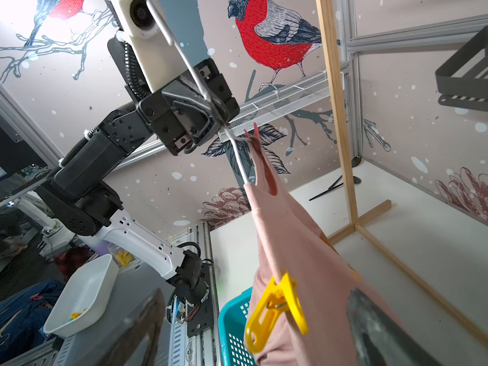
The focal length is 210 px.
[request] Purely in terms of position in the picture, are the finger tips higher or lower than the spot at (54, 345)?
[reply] Higher.
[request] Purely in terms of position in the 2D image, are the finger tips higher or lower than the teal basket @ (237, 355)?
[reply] Higher.
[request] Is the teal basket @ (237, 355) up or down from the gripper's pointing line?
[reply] Down.
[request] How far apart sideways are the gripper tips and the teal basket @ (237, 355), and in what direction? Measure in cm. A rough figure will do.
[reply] Left: 3 cm.
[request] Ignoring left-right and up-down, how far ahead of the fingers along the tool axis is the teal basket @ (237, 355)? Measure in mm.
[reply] 155 mm.
